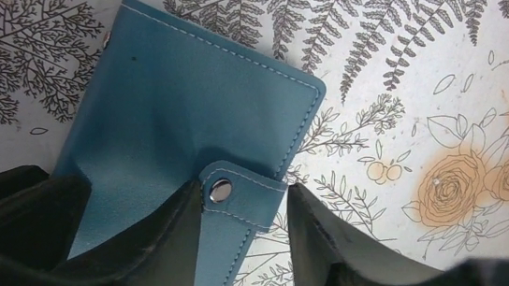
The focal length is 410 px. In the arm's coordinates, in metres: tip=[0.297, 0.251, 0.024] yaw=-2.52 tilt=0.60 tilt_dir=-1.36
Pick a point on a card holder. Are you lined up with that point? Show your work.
Card holder: pixel (197, 110)
Spot straight below the gripper: (244, 192)
Offset right in the picture ≈ -0.015 m
Offset up in the picture ≈ 0.032 m
Picture right, in the arm's axes = (cos(yaw), sin(yaw)) = (cos(-2.52), sin(-2.52)) = (-0.813, -0.582)
Picture up, in the arm's axes = (-sin(yaw), cos(yaw)) = (0.582, -0.813)
Move = offset right × picture right + offset up × picture up = -0.015 × (-0.813, -0.582) + 0.032 × (0.582, -0.813) = (0.031, -0.017) m
Target = tip + move = (0.297, 0.251) + (0.031, -0.017) = (0.328, 0.234) m
Distance to move = √(0.031² + (-0.017)²) = 0.035 m
Lined up (within 0.02 m)? 0.035 ≥ 0.02, so no
